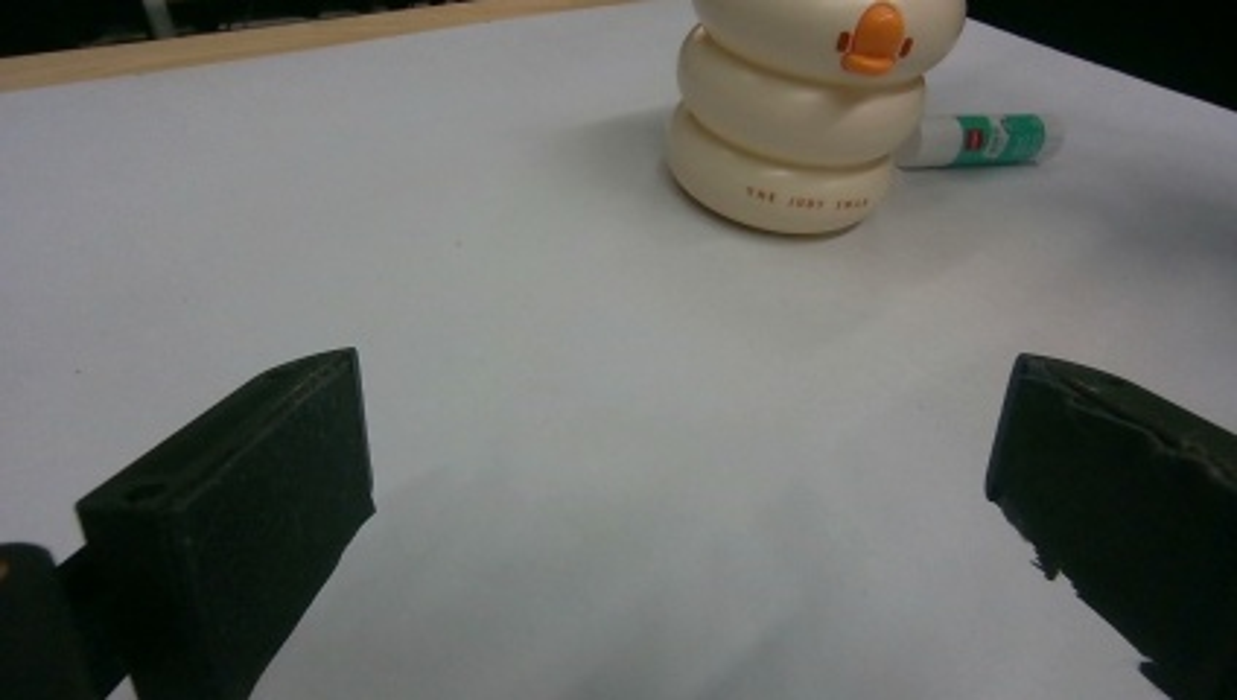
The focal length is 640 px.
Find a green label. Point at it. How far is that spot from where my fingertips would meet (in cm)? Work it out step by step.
Where the fingertips would meet: pixel (672, 392), depth ≈ 11.4 cm
Green label: pixel (1002, 138), depth ≈ 32.9 cm
Ahead = object depth - fingertip depth = 32.9 - 11.4 = 21.5 cm
Right of the fingertips ≈ 19.1 cm
Down from the fingertips ≈ -11.9 cm
Total distance = √(ahead² + right² + down²) = √(21.5² + 19.1² + (-11.9)²) = 31.1 cm
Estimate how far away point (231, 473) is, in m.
0.063
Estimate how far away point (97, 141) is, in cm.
26.6
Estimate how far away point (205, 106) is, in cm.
29.6
